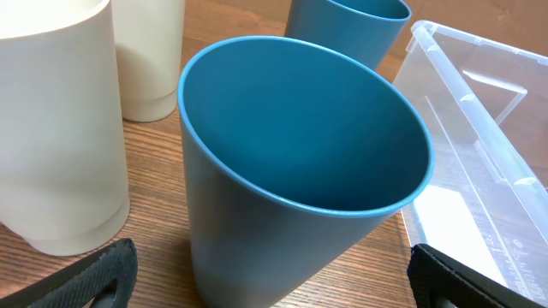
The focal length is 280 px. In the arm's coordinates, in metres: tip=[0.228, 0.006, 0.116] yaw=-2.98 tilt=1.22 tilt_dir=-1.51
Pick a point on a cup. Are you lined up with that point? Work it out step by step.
Cup: at (291, 163)
Going straight down, the gripper lands at: (272, 253)
Offset right in the image ≈ 0.018 m
Offset up in the image ≈ 0.070 m
Image right, in the arm's axes = (cos(yaw), sin(yaw)) = (cos(-2.98), sin(-2.98)) = (-0.987, -0.161)
Image up, in the arm's axes = (-sin(yaw), cos(yaw)) = (0.161, -0.987)
Move = offset right × image right + offset up × image up = 0.018 × (-0.987, -0.161) + 0.070 × (0.161, -0.987) = (-0.006, -0.072) m
Goal = tip + move = (0.228, 0.006) + (-0.006, -0.072) = (0.222, -0.066) m
Distance to move = √((-0.006)² + (-0.072)²) = 0.072 m
Lined up (within 0.02 m)? 0.072 ≥ 0.02, so no
